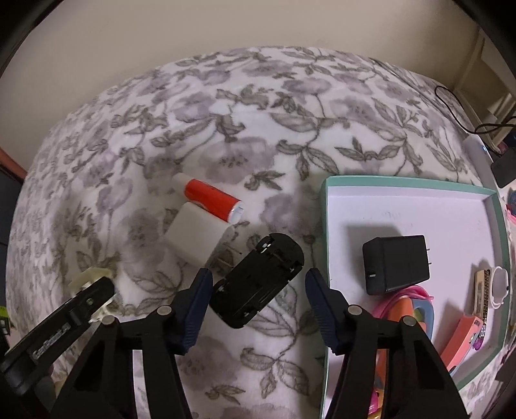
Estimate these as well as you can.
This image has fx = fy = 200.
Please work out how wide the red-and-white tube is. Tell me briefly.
Around 0.8 inches across.
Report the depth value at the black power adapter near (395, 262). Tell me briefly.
4.4 inches.
